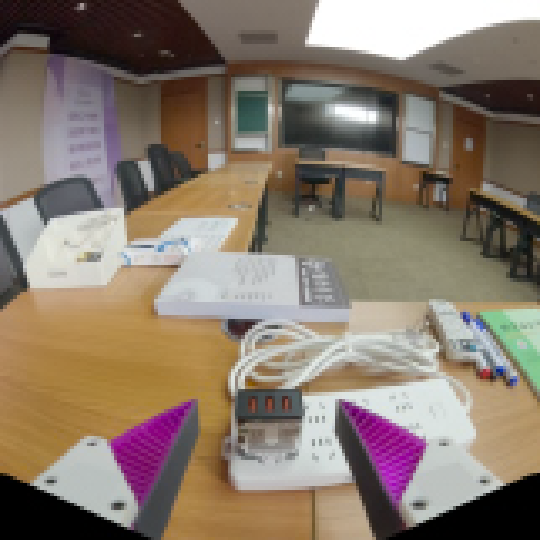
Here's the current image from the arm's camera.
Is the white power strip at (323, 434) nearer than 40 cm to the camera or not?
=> Yes.
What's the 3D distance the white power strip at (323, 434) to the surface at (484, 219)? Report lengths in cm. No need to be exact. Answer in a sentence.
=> The distance separating the white power strip at (323, 434) and the surface at (484, 219) is roughly 598 cm.
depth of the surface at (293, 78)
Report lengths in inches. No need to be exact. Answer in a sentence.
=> The surface at (293, 78) has a depth from the camera of 179 in.
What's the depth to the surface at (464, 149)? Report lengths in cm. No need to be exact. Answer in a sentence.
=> Along the camera's viewing axis, the surface at (464, 149) is 493 cm out.
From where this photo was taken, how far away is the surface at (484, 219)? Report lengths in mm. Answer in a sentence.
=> In this image, the depth of the surface at (484, 219) is roughly 4438 mm.
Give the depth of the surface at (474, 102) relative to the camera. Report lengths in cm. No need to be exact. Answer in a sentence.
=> From the lens, the surface at (474, 102) is about 434 cm away.
